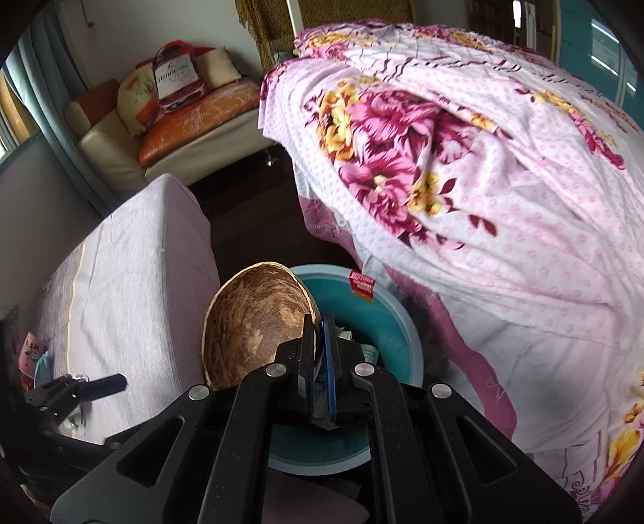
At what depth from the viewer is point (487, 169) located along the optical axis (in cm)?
16.0

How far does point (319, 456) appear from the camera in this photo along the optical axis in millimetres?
196

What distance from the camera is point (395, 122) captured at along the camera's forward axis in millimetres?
225

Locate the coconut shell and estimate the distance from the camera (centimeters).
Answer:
(253, 322), 16.4 centimeters

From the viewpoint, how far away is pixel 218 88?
0.999 metres

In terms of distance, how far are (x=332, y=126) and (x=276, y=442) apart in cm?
39.6

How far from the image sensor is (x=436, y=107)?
213 mm

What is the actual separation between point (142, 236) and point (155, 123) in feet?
3.664

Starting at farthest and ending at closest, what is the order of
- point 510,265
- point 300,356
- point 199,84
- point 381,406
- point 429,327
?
point 199,84, point 429,327, point 510,265, point 300,356, point 381,406

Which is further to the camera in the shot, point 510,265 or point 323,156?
point 323,156

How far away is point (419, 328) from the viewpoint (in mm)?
297

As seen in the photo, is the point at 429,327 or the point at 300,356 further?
the point at 429,327

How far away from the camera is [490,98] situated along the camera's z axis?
19.2 cm

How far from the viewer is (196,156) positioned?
36.71 inches

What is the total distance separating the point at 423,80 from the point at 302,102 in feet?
0.655

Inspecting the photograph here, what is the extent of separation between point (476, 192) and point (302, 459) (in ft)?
0.958

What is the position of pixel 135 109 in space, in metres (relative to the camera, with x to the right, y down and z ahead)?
(-0.966, -0.799, 0.860)

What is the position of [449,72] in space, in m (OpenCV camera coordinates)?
(0.181, -0.257, 0.231)
